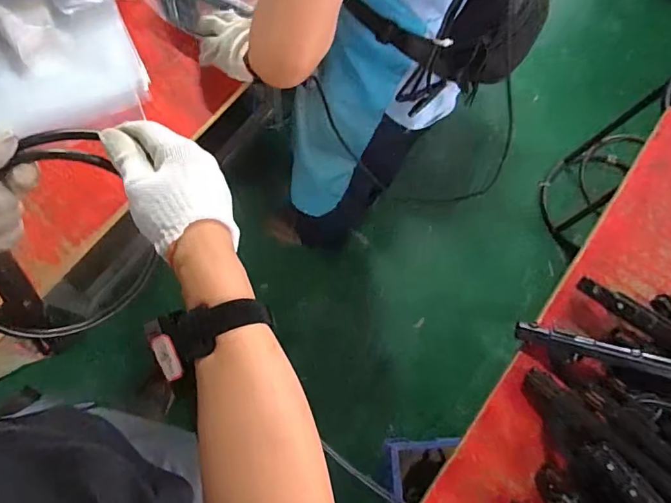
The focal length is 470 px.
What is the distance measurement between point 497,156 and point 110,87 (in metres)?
1.297

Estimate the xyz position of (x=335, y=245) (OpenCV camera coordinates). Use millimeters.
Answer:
(-1, -21, 1688)

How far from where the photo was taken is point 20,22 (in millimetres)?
778

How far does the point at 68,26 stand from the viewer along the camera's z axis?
0.812 m

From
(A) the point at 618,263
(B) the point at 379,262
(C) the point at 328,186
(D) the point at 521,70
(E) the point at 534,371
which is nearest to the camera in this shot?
(E) the point at 534,371

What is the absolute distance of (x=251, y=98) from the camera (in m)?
1.526

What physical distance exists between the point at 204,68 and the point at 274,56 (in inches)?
13.26

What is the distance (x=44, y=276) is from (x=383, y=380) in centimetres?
109.5

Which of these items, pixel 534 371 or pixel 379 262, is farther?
pixel 379 262

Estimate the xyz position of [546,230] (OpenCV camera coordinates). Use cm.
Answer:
(68.7, -6.8, 160.2)

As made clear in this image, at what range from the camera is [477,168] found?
171.0 centimetres

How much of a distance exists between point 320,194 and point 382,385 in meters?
0.781

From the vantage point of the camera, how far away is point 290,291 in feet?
5.474

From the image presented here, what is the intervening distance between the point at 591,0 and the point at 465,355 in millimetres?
1439

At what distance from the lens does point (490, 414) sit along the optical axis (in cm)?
69.5

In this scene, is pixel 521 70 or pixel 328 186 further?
pixel 521 70

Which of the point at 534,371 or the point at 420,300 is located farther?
the point at 420,300

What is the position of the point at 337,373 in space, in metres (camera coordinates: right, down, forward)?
(0.003, 0.402, 1.559)

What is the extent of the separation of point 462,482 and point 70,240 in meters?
0.679

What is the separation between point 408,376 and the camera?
1.519 m

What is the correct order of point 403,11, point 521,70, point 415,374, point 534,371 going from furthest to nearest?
point 521,70
point 415,374
point 534,371
point 403,11

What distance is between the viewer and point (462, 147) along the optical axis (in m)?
1.731

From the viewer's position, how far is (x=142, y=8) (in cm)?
84.4
